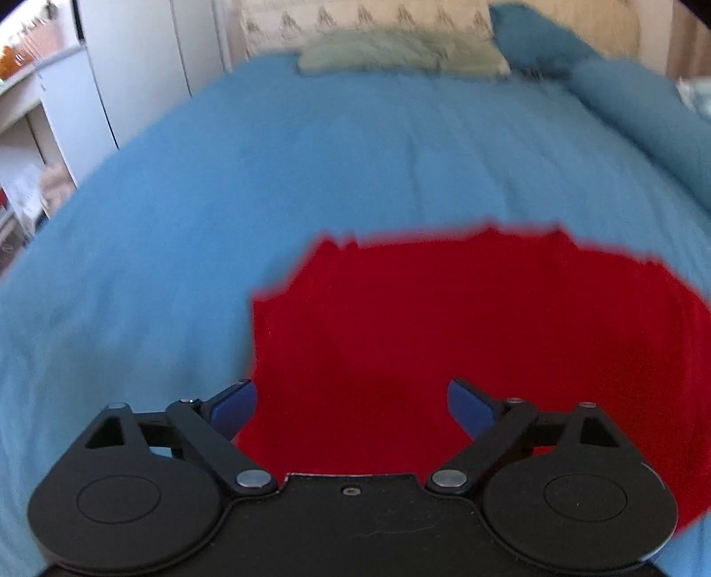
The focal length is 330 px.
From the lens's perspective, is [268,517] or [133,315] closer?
[268,517]

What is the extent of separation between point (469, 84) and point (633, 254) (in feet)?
2.166

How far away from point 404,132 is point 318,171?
0.545 ft

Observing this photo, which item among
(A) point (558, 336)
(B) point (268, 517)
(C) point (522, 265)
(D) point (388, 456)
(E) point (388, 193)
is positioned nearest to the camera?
(B) point (268, 517)

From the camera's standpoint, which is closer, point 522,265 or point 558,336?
point 558,336

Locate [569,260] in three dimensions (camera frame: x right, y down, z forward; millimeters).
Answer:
(191, -41, 253)

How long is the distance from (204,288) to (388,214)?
0.178 m

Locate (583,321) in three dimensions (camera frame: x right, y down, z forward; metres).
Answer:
(0.174, 0.012, 0.212)

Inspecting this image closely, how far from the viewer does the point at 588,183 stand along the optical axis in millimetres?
361

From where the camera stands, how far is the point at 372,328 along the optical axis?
215mm

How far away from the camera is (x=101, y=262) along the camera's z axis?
0.276 m

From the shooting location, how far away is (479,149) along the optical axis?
40.5 cm

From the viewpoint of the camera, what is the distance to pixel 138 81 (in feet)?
2.245

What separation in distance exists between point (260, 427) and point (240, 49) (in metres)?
1.676

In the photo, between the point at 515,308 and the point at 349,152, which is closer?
the point at 515,308

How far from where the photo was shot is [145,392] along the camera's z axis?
19.0cm

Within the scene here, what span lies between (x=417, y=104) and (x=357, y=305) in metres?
0.504

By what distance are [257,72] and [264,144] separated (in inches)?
24.88

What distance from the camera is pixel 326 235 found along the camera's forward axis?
283 mm

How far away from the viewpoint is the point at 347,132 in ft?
1.430

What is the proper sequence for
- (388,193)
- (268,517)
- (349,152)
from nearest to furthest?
(268,517) → (388,193) → (349,152)

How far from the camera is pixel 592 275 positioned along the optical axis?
0.242m

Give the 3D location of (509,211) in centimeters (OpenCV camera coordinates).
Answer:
(15.6, -9.7, 30.8)
